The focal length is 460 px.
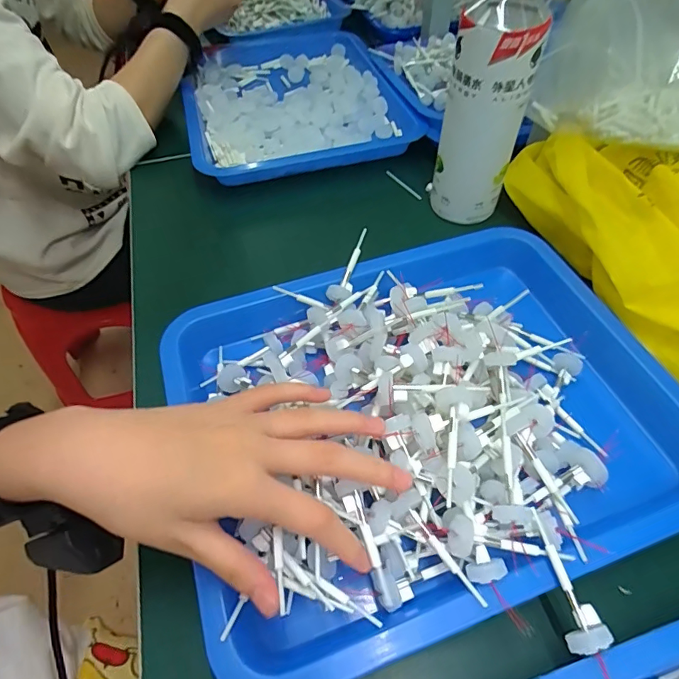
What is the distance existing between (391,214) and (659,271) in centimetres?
28.0

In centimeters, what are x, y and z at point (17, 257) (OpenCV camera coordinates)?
(-47.1, -12.0, 67.8)

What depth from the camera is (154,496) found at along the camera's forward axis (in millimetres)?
217

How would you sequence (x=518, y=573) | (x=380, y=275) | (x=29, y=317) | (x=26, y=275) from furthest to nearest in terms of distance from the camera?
(x=29, y=317)
(x=26, y=275)
(x=380, y=275)
(x=518, y=573)

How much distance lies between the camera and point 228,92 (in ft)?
2.079

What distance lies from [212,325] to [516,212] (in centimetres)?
33.0

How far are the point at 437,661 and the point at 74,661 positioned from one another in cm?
30.5

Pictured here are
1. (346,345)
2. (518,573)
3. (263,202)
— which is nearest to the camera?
(518,573)

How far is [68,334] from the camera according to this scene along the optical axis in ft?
3.032

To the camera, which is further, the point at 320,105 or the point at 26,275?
the point at 26,275

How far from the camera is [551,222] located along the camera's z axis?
0.429 meters

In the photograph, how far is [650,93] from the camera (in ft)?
1.297

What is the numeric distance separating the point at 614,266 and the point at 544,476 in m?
0.176

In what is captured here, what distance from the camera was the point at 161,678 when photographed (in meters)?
0.256

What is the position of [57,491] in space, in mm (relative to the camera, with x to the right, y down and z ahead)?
(-134, 72, 220)

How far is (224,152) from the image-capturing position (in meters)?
0.534

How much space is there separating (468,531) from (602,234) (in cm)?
25.1

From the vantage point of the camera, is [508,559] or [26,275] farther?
[26,275]

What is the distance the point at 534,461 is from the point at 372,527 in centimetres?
10.7

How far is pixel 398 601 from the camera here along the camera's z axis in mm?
257

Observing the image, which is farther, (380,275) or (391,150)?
(391,150)

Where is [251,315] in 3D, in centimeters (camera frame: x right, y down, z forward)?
(-7.1, -1.9, 37.3)

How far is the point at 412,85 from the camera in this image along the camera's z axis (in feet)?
1.906
